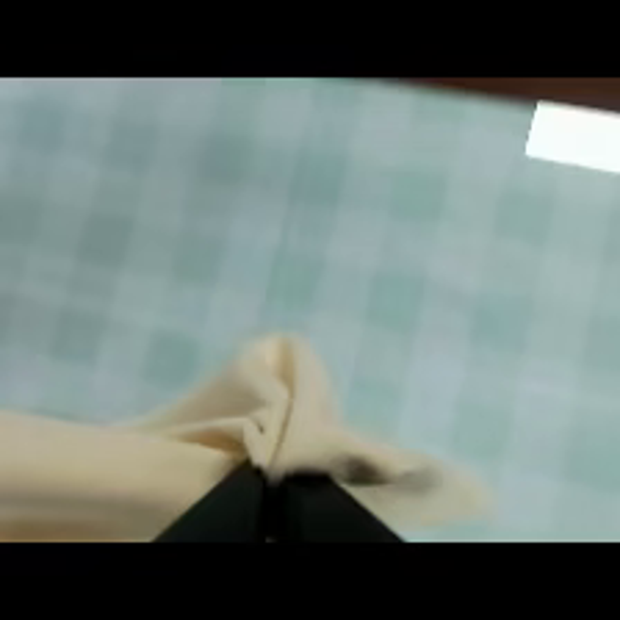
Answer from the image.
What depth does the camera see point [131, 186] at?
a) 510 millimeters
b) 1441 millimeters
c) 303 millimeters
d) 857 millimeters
a)
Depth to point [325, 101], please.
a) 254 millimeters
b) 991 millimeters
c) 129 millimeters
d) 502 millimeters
d)
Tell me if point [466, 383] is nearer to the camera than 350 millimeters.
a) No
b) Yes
a)
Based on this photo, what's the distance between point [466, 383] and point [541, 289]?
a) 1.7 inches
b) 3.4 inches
b)
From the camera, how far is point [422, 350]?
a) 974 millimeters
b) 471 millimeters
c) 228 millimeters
b)
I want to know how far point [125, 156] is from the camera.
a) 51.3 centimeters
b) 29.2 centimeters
a)
